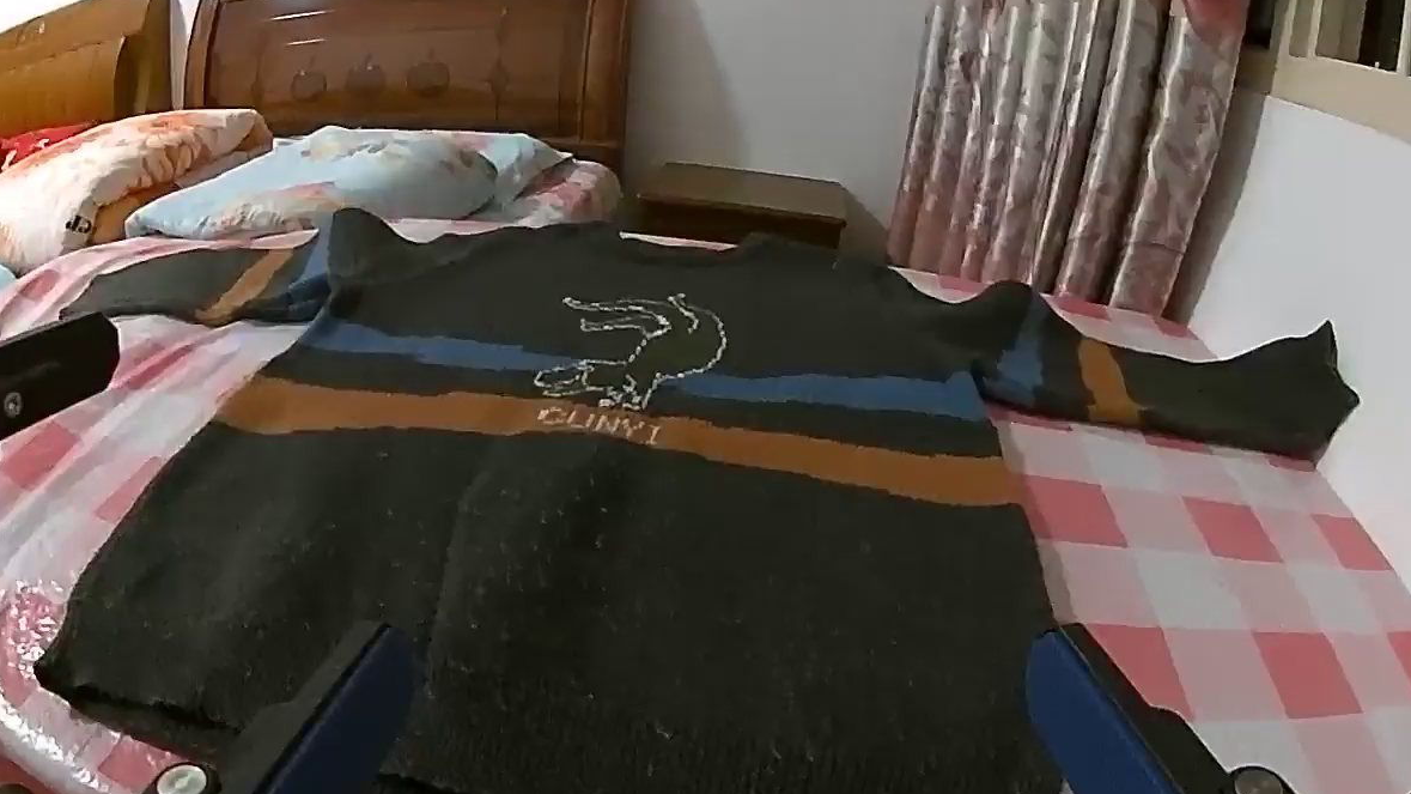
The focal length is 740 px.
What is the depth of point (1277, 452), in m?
0.429
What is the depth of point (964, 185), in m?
1.274
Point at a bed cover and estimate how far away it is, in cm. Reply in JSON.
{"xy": [1218, 570], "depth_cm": 31.8}
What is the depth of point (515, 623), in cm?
24.8
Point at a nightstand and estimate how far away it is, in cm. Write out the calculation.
Position in the image: (687, 198)
Edge pixels: (637, 194), (846, 220)
Span in the image = sqrt((846 - 637)^2 + (220 - 194)^2) = 211 px
Real span ≈ 48.4 cm
Depth = focal length * real span / span in the image = 740 * 48.4 / 211 = 169.7 cm
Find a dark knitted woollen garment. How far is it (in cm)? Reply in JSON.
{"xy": [694, 527], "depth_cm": 30.8}
